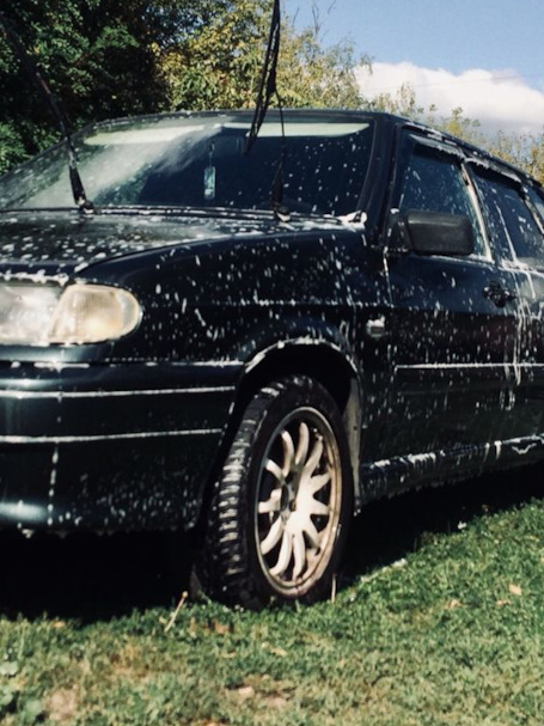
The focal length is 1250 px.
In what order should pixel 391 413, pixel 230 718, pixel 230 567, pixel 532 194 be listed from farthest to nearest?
pixel 532 194
pixel 391 413
pixel 230 567
pixel 230 718

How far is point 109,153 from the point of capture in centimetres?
500

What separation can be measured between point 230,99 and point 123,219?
62.9ft

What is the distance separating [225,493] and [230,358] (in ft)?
1.29

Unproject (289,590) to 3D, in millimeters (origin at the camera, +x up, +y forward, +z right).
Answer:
(-704, 3930, 58)

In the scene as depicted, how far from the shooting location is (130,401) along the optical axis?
335 cm

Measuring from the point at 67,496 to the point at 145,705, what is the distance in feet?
1.89

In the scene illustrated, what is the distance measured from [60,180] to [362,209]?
1290 millimetres

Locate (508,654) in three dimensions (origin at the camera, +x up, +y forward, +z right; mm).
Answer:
(-842, 3633, 686)

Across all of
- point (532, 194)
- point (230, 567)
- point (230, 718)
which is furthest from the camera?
point (532, 194)

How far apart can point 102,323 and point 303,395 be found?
2.71 ft

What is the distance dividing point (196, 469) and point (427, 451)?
1.45 metres

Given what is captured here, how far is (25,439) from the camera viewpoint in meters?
3.23

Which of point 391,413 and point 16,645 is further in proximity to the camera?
point 391,413

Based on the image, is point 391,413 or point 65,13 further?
point 65,13

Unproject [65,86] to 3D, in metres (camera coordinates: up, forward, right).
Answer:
(3.62, 16.38, -2.70)

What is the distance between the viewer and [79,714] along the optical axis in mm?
3018

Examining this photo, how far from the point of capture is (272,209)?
14.6 feet

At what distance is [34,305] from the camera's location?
3358 mm

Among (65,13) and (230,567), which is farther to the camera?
(65,13)

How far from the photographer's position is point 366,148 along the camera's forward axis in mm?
4685

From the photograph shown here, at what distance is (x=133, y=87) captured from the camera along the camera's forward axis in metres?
20.8

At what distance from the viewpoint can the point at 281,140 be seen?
4.61 metres
